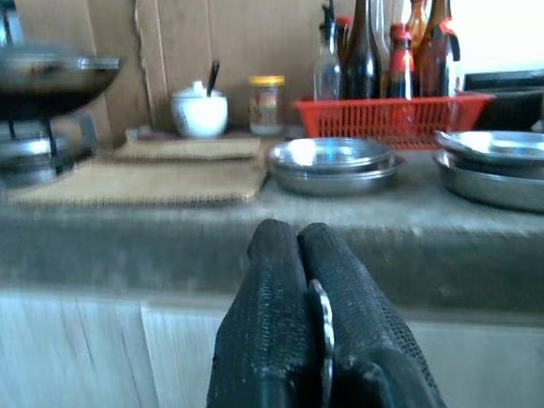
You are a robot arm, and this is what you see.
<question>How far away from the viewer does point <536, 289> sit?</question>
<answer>31.2 cm</answer>
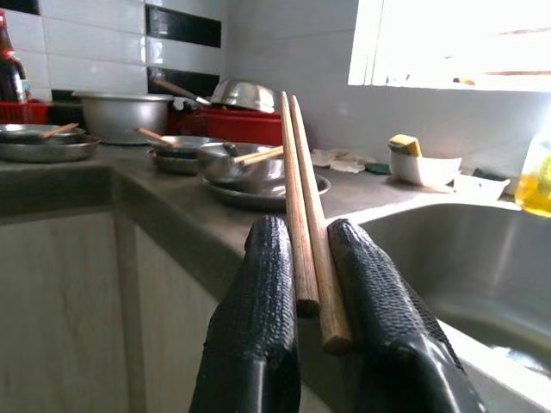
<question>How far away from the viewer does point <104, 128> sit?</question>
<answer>83.8 cm</answer>
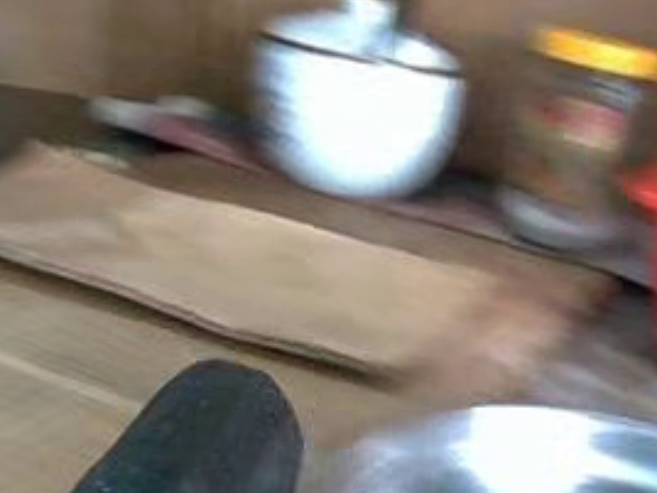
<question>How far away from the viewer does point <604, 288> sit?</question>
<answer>51.2 cm</answer>
